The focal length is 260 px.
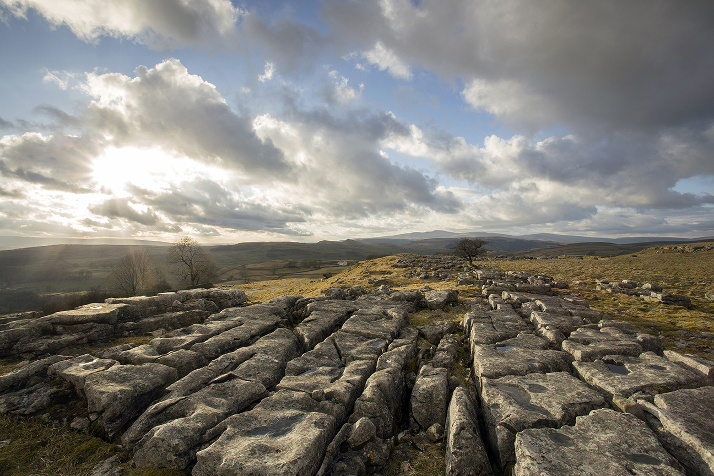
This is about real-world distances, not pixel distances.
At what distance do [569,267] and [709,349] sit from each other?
46.5 m

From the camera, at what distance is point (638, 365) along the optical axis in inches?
433

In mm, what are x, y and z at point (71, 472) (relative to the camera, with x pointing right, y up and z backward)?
(-9152, -7528, -8188)

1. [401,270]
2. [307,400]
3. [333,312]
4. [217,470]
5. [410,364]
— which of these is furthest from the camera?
[401,270]

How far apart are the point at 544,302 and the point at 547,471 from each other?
17.7m

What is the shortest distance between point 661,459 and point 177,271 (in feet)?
228

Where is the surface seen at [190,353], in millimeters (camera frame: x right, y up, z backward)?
(-8587, -5995, -13211)

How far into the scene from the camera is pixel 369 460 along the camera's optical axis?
8.09 meters

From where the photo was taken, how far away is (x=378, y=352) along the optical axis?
14102mm

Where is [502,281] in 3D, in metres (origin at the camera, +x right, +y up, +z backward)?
(18.19, -5.47, -31.91)

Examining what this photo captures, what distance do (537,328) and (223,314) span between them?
2194 cm

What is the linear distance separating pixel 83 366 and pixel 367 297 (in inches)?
777

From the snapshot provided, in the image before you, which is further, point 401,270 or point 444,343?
point 401,270

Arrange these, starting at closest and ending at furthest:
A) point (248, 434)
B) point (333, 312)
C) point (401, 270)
point (248, 434), point (333, 312), point (401, 270)

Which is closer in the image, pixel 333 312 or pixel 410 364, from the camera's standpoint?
pixel 410 364

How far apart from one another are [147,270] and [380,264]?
5863 cm

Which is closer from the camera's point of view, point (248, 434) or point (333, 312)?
point (248, 434)

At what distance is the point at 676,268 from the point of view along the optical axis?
148 feet

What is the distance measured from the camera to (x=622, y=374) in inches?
412

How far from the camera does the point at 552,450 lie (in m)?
6.73

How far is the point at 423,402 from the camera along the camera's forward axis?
995 cm

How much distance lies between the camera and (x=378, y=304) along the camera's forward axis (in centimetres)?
2306

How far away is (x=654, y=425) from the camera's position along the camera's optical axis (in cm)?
786
